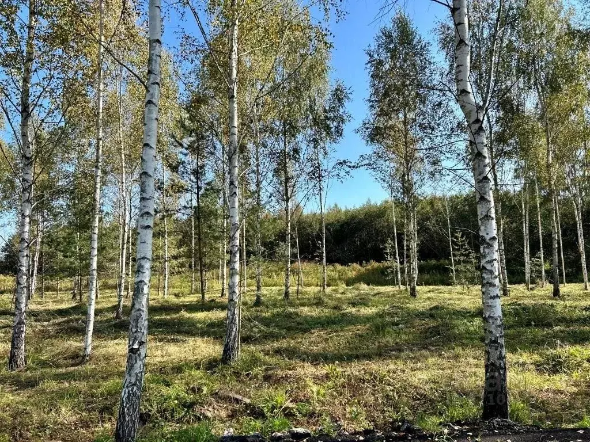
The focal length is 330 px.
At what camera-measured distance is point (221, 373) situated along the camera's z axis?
5.70 meters

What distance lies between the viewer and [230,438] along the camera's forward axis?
3430 mm

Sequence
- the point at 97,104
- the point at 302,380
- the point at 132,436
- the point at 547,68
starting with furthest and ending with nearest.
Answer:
the point at 547,68, the point at 97,104, the point at 302,380, the point at 132,436

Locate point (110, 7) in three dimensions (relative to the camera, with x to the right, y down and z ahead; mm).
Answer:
(-4544, -5267, 8148)

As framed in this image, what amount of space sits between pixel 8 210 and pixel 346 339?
19.8 meters

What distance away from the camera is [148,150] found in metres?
3.51

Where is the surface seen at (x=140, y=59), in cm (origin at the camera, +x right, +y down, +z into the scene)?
(-412, -432, 886)

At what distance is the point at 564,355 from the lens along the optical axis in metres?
5.69

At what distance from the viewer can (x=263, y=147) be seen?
14.3 meters

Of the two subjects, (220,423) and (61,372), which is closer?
(220,423)

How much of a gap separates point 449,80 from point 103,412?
1435 centimetres

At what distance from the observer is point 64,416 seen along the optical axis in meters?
4.23

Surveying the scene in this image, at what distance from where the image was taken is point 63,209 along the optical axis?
50.5 ft

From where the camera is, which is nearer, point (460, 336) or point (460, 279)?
point (460, 336)

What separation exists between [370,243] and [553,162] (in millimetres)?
19763

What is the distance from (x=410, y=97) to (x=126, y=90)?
11.2 metres

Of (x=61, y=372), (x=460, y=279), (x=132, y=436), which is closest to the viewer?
(x=132, y=436)

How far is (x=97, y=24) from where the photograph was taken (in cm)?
760

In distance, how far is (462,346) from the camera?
6902mm

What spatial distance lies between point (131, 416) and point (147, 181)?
2.35m

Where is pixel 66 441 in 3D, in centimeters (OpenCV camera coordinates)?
(-260, 252, 377)

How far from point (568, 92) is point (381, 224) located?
2003 centimetres

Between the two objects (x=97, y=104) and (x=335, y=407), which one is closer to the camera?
(x=335, y=407)
